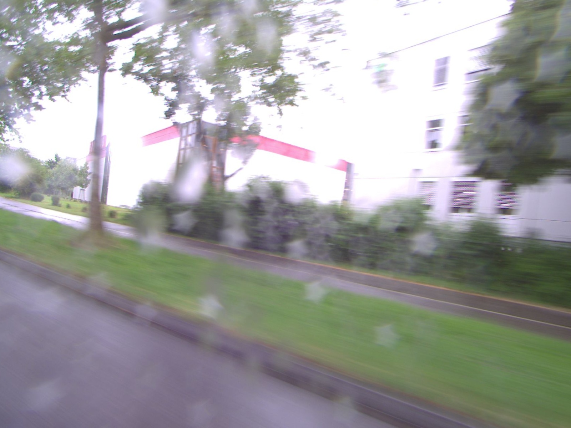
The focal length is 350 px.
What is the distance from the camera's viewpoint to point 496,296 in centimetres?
977

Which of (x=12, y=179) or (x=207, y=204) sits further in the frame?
(x=12, y=179)

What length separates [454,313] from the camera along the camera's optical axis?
24.2 ft

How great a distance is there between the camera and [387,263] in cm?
1226

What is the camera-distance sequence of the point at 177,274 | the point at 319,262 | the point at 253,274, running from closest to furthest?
1. the point at 177,274
2. the point at 253,274
3. the point at 319,262

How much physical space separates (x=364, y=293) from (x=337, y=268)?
141 inches

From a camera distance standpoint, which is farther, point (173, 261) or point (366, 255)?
point (366, 255)

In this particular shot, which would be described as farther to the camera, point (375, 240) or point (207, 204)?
point (207, 204)

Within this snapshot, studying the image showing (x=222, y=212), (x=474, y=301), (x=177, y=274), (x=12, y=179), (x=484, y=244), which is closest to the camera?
(x=177, y=274)

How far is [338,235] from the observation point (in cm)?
1290

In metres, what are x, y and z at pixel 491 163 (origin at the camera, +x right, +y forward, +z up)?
(7.00, 12.27, 1.66)

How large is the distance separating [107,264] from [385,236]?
349 inches

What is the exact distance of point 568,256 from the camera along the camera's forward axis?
9712mm

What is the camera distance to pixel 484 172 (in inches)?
499

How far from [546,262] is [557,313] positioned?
6.49ft

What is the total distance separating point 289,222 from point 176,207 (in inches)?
257

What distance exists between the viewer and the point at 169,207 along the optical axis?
17437 millimetres

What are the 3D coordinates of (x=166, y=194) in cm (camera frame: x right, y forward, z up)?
(-620, 1810, 94)

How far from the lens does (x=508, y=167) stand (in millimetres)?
12232

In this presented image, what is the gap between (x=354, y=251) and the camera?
1307cm

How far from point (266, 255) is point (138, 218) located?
32.8ft

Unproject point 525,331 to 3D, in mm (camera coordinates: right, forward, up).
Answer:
(4191, 6255, -1978)

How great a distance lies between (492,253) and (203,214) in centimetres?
1131
